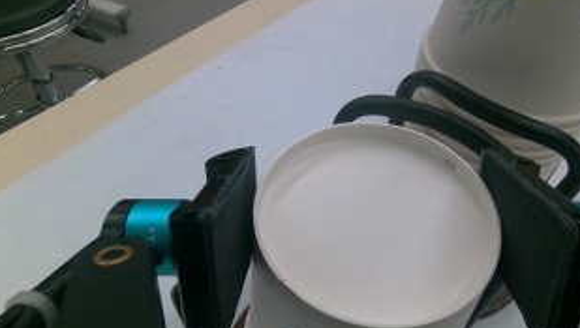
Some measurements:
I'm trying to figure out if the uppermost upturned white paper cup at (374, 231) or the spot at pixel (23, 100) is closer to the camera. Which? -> uppermost upturned white paper cup at (374, 231)
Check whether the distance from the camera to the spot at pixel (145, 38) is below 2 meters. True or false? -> true
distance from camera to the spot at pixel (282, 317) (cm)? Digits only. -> 8.5
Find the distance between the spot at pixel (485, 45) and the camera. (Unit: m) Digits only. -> 0.125
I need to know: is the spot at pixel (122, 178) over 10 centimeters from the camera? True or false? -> true
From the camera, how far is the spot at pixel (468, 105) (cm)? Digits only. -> 12.5
